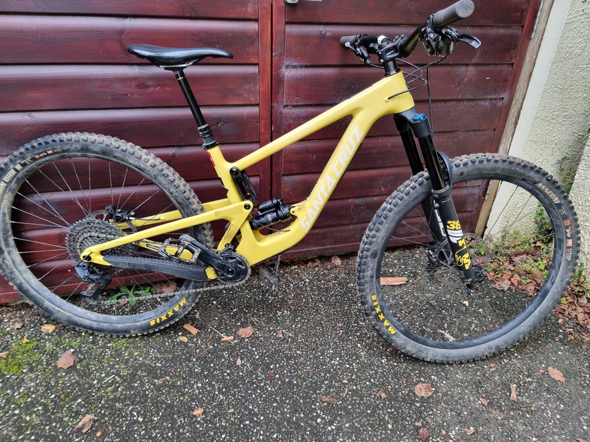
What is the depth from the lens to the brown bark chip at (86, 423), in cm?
118.9
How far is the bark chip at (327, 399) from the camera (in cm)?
127.9
